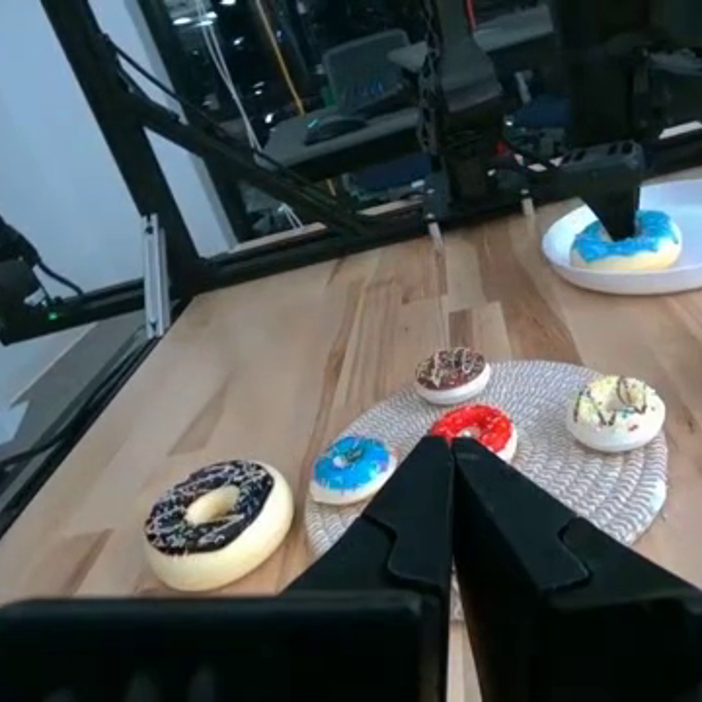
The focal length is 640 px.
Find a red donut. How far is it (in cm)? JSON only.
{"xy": [476, 422], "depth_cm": 33.7}
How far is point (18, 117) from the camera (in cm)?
278.1
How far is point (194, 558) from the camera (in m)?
0.310
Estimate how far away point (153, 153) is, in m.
0.712
